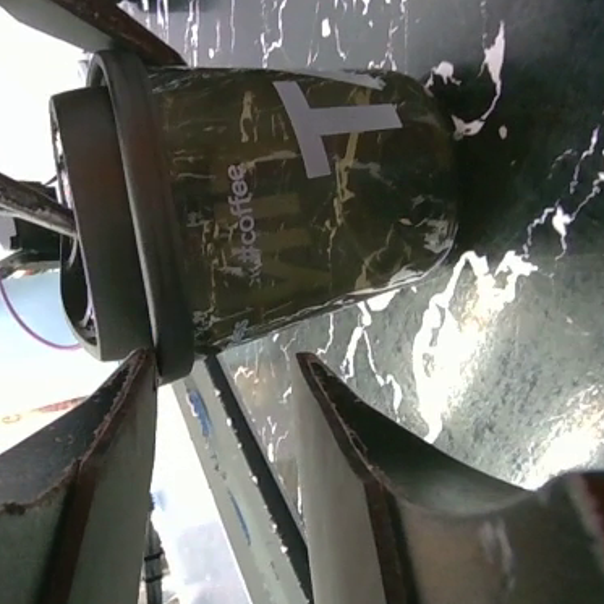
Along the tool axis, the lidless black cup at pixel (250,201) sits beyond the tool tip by 25 mm.
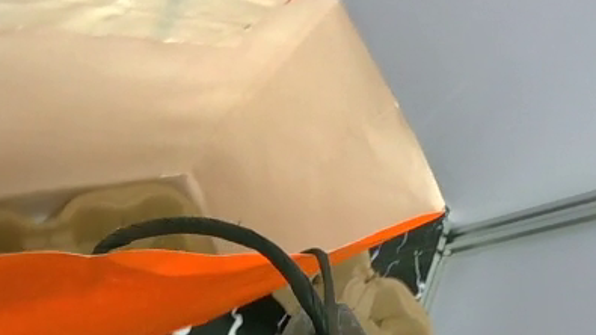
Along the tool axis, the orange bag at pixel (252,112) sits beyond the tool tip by 204 mm.
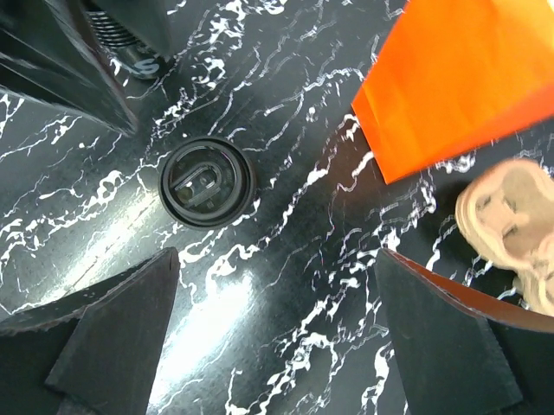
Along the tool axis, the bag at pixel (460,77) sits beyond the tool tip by 144 mm.
